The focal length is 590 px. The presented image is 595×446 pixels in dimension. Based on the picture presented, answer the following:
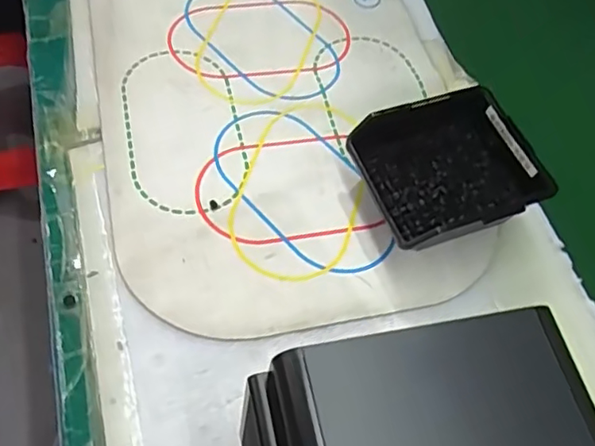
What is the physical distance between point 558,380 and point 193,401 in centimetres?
25.3

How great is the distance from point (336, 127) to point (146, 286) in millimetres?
239

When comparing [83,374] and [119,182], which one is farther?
[119,182]

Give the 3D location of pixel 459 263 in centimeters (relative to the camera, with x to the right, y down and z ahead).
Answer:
(13.7, 3.4, 50.6)

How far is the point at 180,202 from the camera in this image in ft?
1.633

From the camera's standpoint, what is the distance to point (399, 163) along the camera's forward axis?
527mm

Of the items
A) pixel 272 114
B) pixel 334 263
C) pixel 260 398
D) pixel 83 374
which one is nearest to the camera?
pixel 260 398

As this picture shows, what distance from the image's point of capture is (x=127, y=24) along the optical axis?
0.601m

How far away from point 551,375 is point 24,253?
49.40 inches

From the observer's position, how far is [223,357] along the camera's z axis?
1.434ft

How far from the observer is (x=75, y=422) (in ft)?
1.339

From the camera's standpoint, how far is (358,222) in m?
0.513

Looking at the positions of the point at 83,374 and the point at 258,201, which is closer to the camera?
the point at 83,374

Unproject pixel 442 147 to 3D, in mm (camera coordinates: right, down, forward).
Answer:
(128, -68, 530)

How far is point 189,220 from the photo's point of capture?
49.4 cm

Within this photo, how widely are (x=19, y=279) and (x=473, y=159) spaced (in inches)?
44.21

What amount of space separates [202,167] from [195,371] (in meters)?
0.185

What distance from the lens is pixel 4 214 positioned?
127.4 centimetres

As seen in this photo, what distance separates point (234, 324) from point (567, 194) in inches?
33.46

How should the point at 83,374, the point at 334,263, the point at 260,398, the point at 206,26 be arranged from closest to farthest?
the point at 260,398 < the point at 83,374 < the point at 334,263 < the point at 206,26

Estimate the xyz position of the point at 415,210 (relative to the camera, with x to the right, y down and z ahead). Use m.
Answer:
(0.097, -0.010, 0.489)

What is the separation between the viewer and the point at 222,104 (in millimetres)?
566

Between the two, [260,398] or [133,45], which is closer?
[260,398]
